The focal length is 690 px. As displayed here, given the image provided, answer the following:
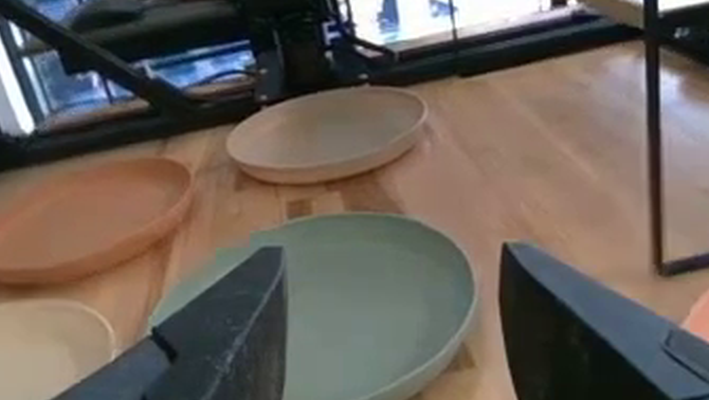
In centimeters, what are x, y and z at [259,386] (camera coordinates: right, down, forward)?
(-1.1, 2.2, 8.1)

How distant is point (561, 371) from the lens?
3.30 inches

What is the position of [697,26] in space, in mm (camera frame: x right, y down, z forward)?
(163, -83, 326)

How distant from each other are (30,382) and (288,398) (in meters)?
0.160

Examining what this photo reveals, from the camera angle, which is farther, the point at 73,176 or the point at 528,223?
the point at 73,176

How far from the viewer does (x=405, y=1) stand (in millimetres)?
885

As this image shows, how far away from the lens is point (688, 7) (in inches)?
12.67

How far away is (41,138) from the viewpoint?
29.58 inches

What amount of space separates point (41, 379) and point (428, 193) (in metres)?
0.289

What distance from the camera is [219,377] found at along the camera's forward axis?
0.065 metres

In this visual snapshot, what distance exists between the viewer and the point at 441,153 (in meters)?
0.578

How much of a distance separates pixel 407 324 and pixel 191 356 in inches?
12.66

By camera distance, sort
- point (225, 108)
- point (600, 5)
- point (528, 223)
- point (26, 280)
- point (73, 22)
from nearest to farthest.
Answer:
point (600, 5) → point (528, 223) → point (26, 280) → point (225, 108) → point (73, 22)

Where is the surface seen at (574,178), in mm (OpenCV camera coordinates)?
(158, -16, 502)

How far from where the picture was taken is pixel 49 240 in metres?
0.555

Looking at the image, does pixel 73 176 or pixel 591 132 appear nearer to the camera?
pixel 591 132

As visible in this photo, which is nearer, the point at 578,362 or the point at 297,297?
the point at 578,362

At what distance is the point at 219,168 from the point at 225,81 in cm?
18.5

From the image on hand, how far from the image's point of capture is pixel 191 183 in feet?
1.877

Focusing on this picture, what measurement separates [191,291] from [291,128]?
0.273 metres

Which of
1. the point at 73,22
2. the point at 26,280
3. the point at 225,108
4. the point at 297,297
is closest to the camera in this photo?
the point at 297,297

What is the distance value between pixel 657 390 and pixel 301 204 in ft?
1.571

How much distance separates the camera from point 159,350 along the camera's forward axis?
0.229 ft
